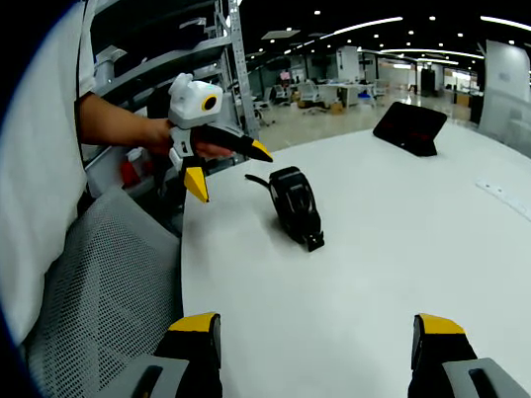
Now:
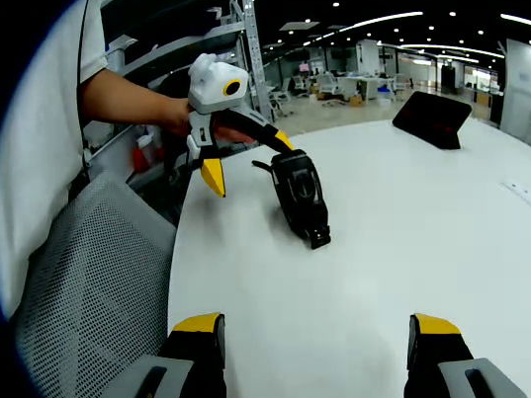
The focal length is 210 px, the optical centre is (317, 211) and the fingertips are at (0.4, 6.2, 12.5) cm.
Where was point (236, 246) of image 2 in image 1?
[240, 252]
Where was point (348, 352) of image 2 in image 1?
[344, 351]
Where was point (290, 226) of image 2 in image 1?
[287, 233]
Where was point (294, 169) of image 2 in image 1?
[291, 184]
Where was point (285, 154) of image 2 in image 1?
[279, 170]
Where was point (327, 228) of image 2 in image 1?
[321, 233]
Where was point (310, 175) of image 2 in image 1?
[305, 188]
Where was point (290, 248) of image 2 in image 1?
[288, 252]
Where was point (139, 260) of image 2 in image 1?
[149, 270]
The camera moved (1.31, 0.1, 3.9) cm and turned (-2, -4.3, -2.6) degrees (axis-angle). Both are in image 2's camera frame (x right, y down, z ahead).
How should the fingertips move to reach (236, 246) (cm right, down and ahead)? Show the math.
In image 1: (240, 252)
Lens distortion: small
Without the rotation = (240, 252) rotated by (2, 4.3, 2.6) degrees = (256, 240)
Shift in x = 256 − 236 = 20 px
Pixels from centre = 256 − 317 = -61 px
Depth = (focal length × move right − pixels from centre × move ahead) ÷ shift = (210 × 1.31 − (-61) × 3.9) ÷ 20 = (275.1 − (-237.9)) ÷ 20 = 513 ÷ 20 = 25.6 cm
Right of the camera ≈ -10.5 cm
Down from the camera ≈ 4.5 cm
Offset = (right, down, depth) − fingertips = (-10.5, 4.5, 25.6) − (0.4, 6.2, 12.5) = (-10.9, -1.7, 13.1) cm
Would the fingertips close on that exact spot? no
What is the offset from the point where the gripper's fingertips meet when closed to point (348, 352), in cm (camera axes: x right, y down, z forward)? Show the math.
In image 1: (344, 351)
Lens distortion: too large to triangulate
Depth by eye ≈ 13.8 cm
Right of the camera ≈ 2.5 cm
Down from the camera ≈ 11.1 cm
Offset = (right, down, depth) − fingertips = (2.5, 11.1, 13.8) − (0.4, 6.2, 12.5) = (2.1, 4.9, 1.3) cm
Would the fingertips close on that exact spot? no
